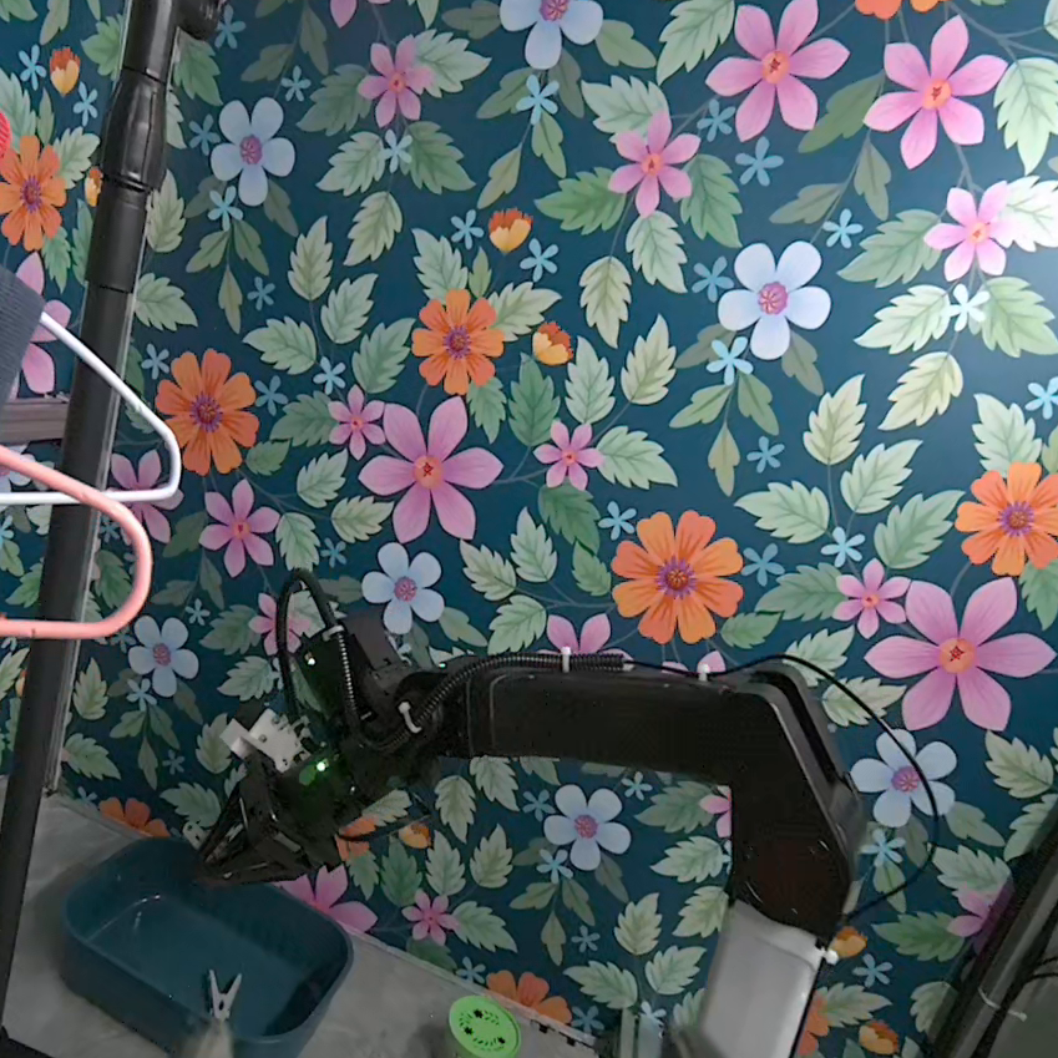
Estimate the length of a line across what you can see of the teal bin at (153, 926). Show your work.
Actual span ~ 25.5 cm
Edge pixels: (72, 888), (318, 1021)
Span in the image = sqrt((318 - 72)**2 + (1021 - 888)**2) = 280 px
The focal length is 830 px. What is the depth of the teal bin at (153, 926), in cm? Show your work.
Depth = focal length * actual span / span in the image = 830 * 25.5 / 280 = 75.6 cm
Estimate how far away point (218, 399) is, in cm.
88.1
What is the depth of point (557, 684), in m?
0.521
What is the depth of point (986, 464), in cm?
70.1
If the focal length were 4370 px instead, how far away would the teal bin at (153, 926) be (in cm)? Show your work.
Depth = focal length * actual span / span in the image = 4370 * 25.5 / 280 = 398.0 cm
